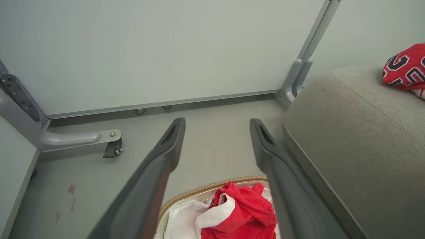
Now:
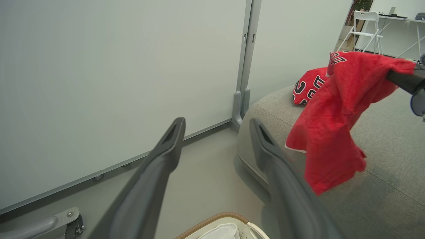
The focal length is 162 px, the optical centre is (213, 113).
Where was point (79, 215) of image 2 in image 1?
[120, 138]
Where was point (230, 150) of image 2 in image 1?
[271, 121]
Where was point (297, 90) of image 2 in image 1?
[393, 66]
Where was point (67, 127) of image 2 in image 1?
[123, 50]
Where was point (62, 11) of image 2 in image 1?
out of view
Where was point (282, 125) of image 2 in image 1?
[360, 103]
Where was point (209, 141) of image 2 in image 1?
[250, 107]
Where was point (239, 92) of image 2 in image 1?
[300, 61]
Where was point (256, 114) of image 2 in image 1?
[328, 84]
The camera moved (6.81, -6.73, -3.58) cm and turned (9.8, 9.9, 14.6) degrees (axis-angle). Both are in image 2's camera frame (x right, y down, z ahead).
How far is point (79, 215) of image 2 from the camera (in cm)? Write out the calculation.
Match in image 1: (120, 138)
Lens distortion: too large to triangulate
Depth ≈ 45.8 cm
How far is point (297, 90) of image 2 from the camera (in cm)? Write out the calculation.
Match in image 1: (393, 66)
Lens distortion: too large to triangulate
Depth ≈ 47.5 cm
